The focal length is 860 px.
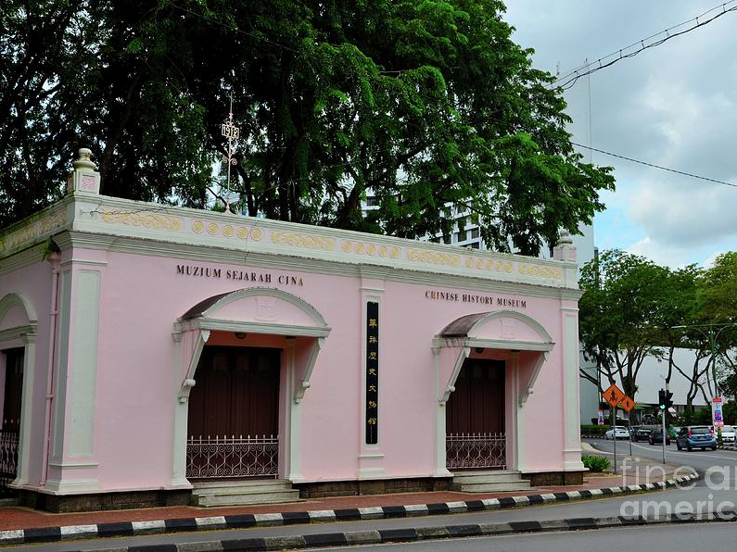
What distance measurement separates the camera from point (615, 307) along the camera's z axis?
48916 mm

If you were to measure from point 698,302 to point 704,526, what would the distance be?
38.2 meters

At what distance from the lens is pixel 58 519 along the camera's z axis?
40.8 ft

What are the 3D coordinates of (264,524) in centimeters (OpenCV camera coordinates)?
(-153, 366, 1260)

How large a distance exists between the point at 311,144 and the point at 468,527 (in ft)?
44.5

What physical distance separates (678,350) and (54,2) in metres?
64.0

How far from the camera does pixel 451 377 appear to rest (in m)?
17.5

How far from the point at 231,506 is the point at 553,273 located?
945cm

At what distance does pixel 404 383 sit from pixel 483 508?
3.11 m

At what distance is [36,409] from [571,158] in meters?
18.3

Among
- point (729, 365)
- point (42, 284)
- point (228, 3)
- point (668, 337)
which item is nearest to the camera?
point (42, 284)

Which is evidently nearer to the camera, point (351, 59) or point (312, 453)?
point (312, 453)

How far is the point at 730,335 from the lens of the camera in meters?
51.1

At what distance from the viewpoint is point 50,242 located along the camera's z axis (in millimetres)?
14000

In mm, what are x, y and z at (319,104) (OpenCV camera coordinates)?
(-1134, -3972, 19788)

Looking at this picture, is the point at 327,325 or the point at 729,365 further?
the point at 729,365

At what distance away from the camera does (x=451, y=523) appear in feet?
43.1

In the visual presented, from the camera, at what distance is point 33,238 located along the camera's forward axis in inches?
601

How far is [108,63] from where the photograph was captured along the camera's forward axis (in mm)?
20898

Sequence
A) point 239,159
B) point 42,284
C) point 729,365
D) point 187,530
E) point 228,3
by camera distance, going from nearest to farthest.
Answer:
point 187,530, point 42,284, point 228,3, point 239,159, point 729,365

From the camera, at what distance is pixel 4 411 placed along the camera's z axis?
16.1 meters

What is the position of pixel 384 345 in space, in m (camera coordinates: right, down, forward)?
(0.31, 1.39, 16.95)

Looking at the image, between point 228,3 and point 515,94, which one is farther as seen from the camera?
point 515,94
